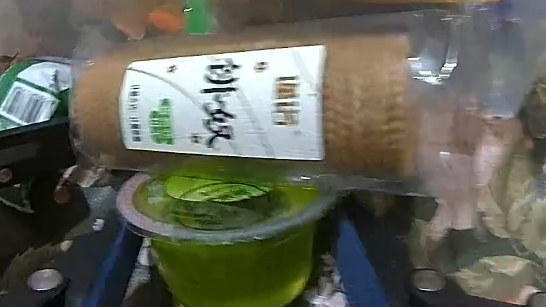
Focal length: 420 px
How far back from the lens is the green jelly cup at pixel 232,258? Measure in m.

about 0.09 m

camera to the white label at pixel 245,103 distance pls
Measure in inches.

about 4 in

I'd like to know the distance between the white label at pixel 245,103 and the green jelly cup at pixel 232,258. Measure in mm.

about 35 mm

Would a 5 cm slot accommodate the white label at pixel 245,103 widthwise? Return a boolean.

true

